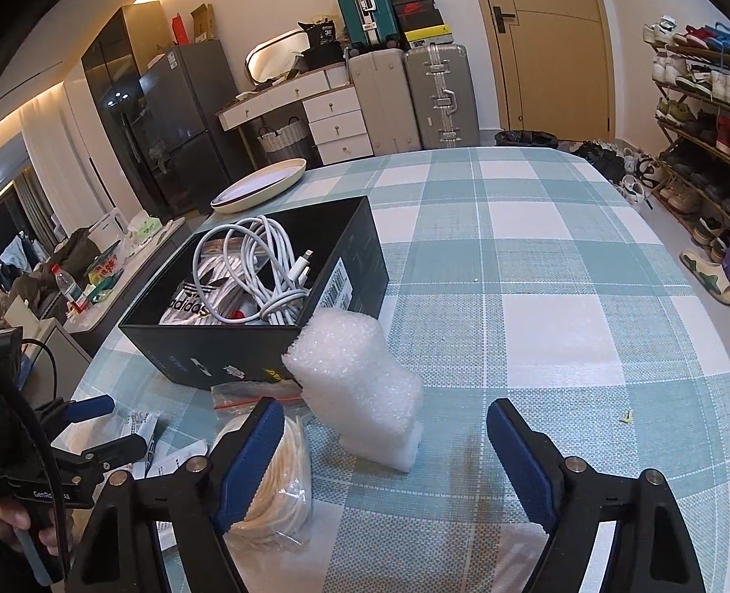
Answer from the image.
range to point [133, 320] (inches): 7.4
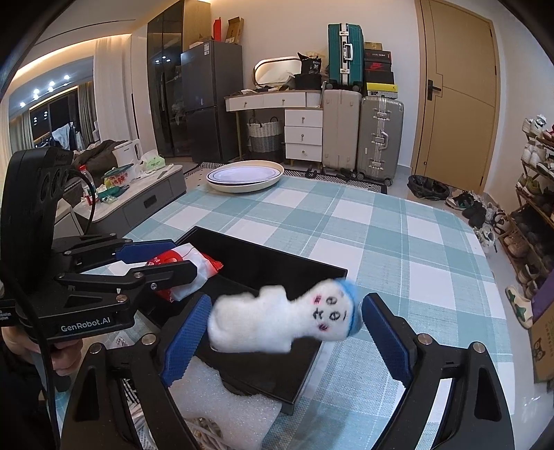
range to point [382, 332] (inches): 3.3
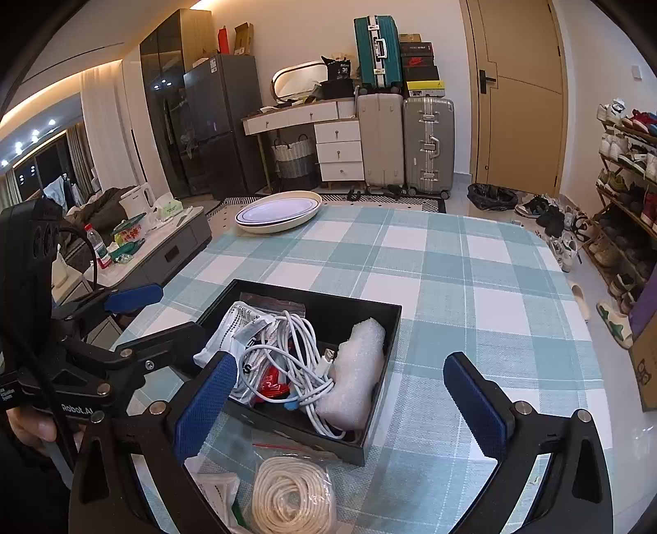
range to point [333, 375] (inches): 7.1
